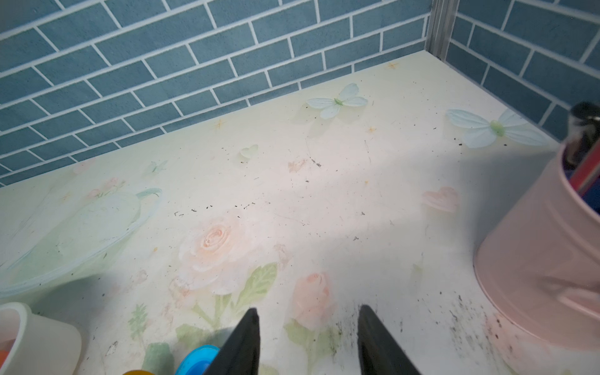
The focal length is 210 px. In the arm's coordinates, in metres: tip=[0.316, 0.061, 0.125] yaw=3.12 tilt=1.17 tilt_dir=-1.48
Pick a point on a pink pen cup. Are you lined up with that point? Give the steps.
Pink pen cup: pixel (536, 260)
Where the gripper would land if lowered straight down: (337, 348)
Offset right in the image ≈ 0.134 m
Offset up in the image ≈ 0.033 m
Image right, in the arm's axes = (cos(yaw), sin(yaw)) = (cos(3.12), sin(3.12)) = (-1.000, 0.022)
Image up, in the arm's axes = (-sin(yaw), cos(yaw)) = (-0.022, -1.000)
Move = offset right * image right + offset up * image up = 0.134 * (-1.000, 0.022) + 0.033 * (-0.022, -1.000) = (-0.135, -0.030) m
Goal = tip + move = (0.316, 0.061) + (-0.135, -0.030) = (0.181, 0.031) m
Distance to move = sqrt((-0.135)^2 + (-0.030)^2) = 0.138 m
Lined up (within 0.02 m)? 0.138 >= 0.02, so no
